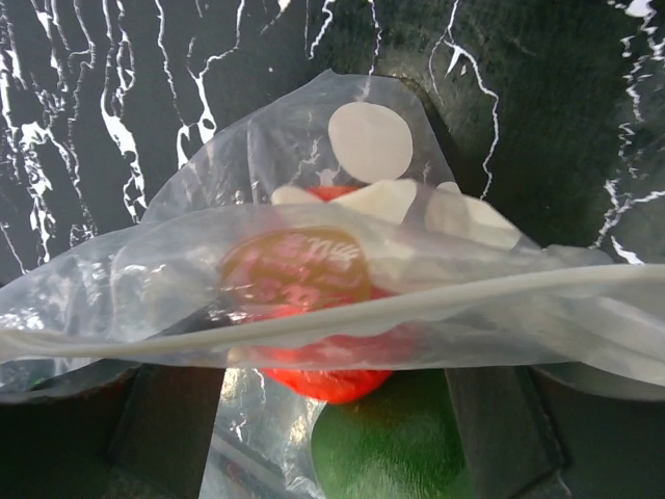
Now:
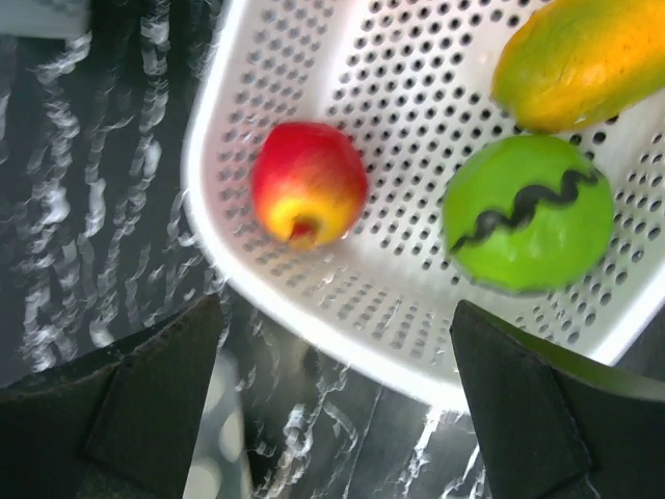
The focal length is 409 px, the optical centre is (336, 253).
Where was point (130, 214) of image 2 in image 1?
out of view
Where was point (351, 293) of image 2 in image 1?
out of view
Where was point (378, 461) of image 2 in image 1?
out of view
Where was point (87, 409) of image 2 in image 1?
on the gripper
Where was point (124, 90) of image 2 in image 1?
out of view
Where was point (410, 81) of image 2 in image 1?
out of view
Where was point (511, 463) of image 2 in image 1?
on the gripper
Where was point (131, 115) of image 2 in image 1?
out of view
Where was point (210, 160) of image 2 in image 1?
out of view
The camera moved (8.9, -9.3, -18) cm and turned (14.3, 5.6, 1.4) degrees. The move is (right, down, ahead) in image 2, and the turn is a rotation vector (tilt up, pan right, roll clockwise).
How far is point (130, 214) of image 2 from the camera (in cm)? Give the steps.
Same point in image 1: out of view, so can't triangulate
Depth ≈ 36.3 cm
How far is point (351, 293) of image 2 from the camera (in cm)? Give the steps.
Same point in image 1: out of view, so can't triangulate
Depth ≈ 25.7 cm
